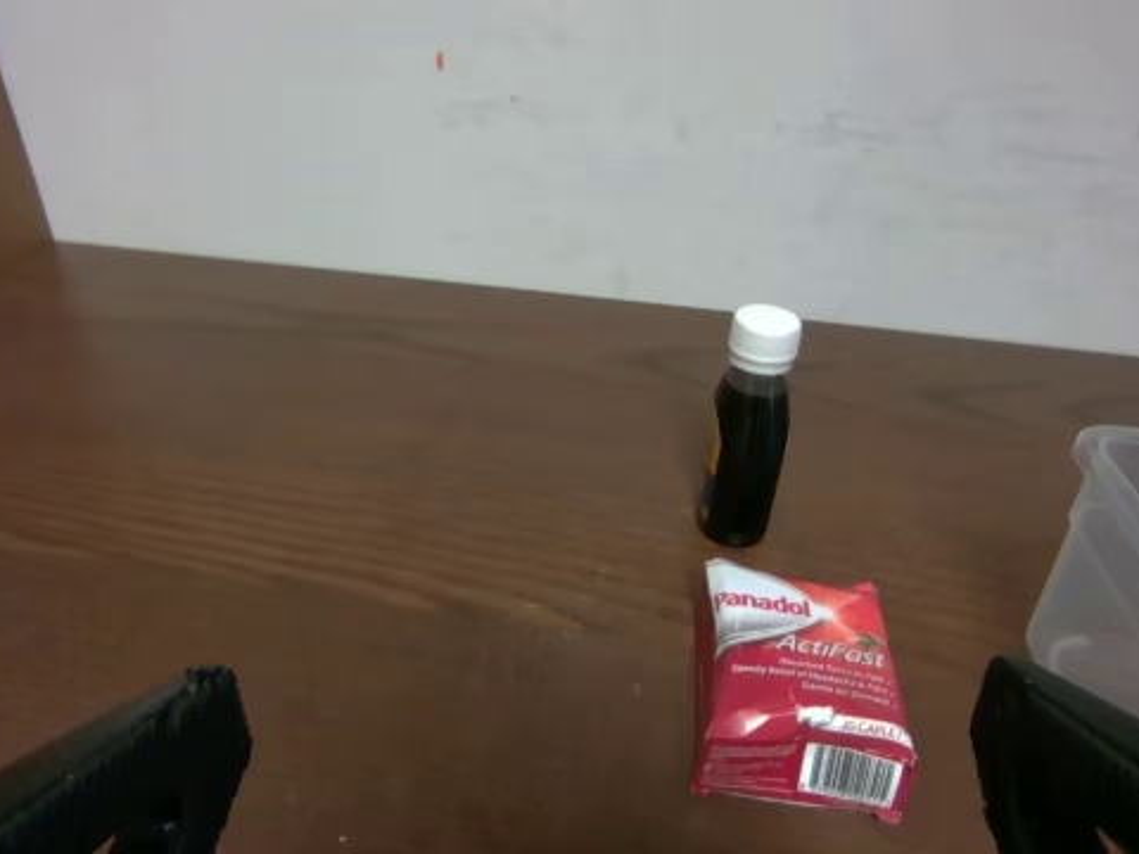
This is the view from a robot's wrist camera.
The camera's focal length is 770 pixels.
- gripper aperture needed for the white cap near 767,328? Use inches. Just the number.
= 1.1
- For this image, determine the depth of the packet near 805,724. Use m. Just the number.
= 0.249
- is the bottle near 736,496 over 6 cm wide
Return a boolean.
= false
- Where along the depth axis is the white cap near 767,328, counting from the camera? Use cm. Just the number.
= 31.9
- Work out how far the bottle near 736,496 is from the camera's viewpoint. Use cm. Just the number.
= 35.6
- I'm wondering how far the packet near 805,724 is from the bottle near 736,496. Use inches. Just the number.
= 4.9
